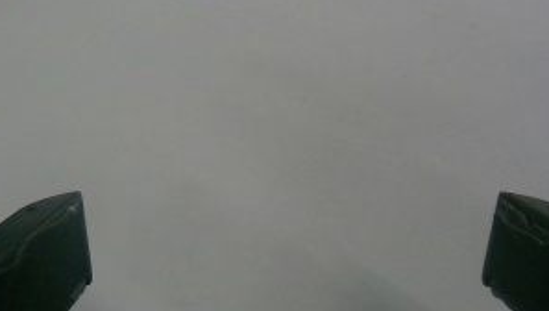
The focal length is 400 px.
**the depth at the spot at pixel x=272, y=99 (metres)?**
0.189m

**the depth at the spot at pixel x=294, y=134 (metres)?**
0.177m

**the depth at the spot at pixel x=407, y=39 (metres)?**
0.198m

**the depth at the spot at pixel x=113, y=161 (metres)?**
0.176m

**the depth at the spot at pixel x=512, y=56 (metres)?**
0.187m

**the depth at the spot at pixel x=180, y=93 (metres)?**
0.196m

